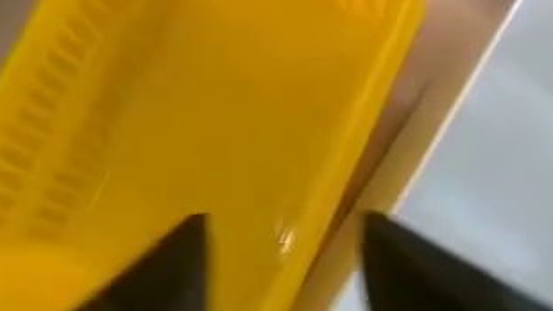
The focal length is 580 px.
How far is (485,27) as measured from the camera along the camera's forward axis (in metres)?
0.275

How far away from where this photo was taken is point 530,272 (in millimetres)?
268

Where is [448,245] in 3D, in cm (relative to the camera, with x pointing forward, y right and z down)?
(26.5, 7.6, 4.0)

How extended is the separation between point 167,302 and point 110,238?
0.494 feet

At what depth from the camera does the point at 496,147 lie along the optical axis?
0.271 meters

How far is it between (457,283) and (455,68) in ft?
0.680

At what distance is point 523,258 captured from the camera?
10.54 inches

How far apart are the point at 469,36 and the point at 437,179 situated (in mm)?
69

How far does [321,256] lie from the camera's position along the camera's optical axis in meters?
0.258

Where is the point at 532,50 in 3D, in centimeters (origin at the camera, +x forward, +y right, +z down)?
(25.5, 11.0, -4.5)

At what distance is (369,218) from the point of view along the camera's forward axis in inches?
4.06

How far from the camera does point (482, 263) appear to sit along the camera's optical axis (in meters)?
0.266

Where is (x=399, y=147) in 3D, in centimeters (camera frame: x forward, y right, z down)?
(24.3, 5.0, -0.4)

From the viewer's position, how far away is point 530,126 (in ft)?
0.896

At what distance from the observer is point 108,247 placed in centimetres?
20.9

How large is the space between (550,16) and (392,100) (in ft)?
0.234
